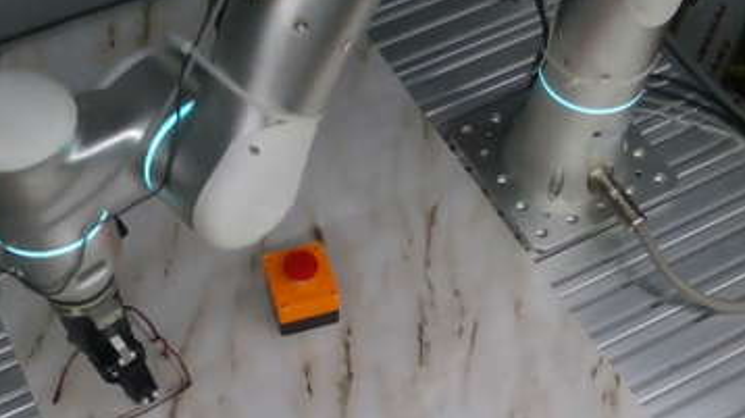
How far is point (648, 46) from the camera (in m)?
1.010
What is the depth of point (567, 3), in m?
1.011
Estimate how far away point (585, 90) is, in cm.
105.9
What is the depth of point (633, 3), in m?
0.939
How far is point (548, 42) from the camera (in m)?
1.064
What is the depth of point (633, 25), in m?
0.971
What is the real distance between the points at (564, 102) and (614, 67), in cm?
7.8
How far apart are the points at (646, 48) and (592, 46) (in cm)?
5.8
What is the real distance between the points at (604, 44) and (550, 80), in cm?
9.5
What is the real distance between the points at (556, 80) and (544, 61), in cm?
2.9
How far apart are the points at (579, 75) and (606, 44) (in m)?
0.055
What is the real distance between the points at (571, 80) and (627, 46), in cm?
7.7
